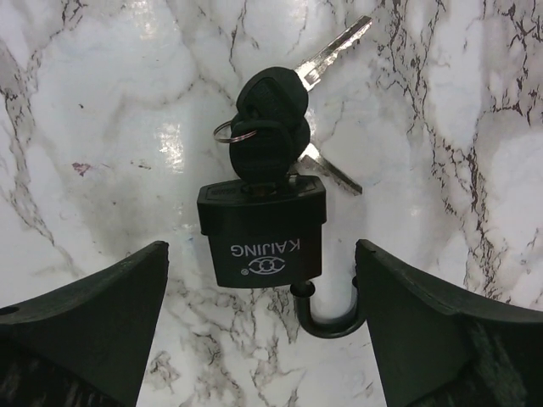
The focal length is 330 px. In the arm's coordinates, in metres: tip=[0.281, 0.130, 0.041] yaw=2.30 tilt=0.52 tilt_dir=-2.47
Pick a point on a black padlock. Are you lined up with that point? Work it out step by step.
Black padlock: at (263, 229)
Where the gripper would land: (260, 248)
Error right in the image: about 0.002 m
Error up in the image: about 0.010 m
Image right, in the arm's axes = (cos(yaw), sin(yaw)) = (cos(2.30), sin(2.30)) = (-0.666, 0.746)
Image up, in the arm's axes = (-sin(yaw), cos(yaw)) = (-0.746, -0.666)
Move = error right * image right + error up * image up = 0.002 * (-0.666, 0.746) + 0.010 * (-0.746, -0.666) = (-0.009, -0.005) m
Target = tip + move = (0.281, 0.130) + (-0.009, -0.005) = (0.272, 0.125) m
Distance to move = sqrt((-0.009)^2 + (-0.005)^2) = 0.010 m
Lined up (within 0.02 m)? 0.010 < 0.02, so yes
